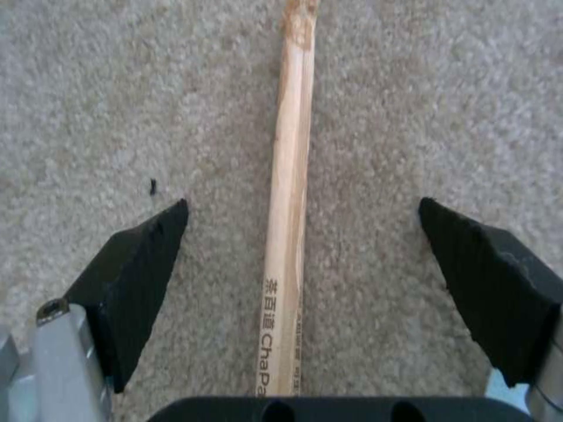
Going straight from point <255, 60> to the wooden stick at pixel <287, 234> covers 2.9 in.
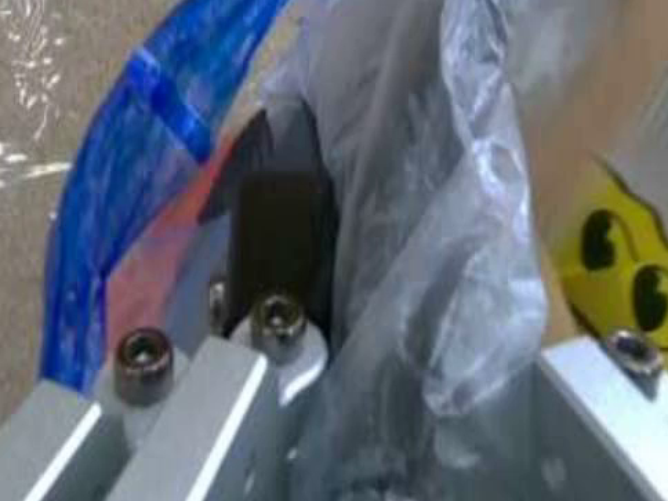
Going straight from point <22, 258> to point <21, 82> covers 3.5 in.
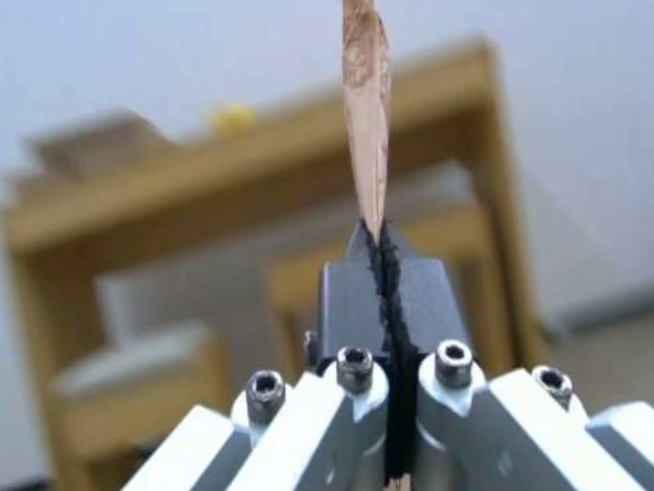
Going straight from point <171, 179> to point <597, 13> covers 58.1 in.
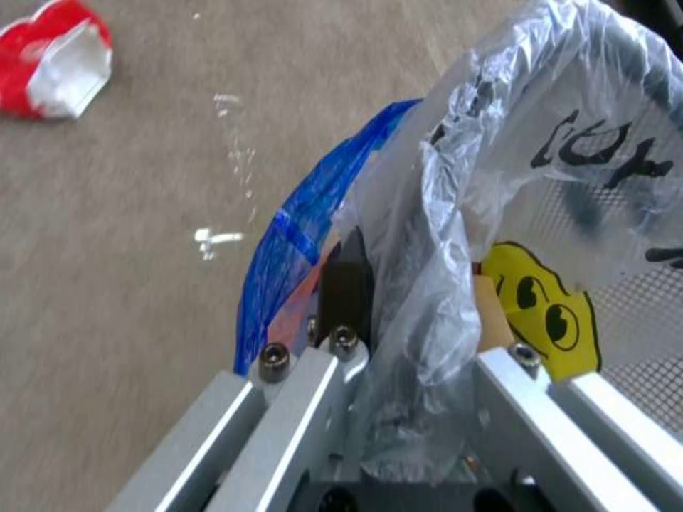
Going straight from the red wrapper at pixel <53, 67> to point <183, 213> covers 7.0 in.
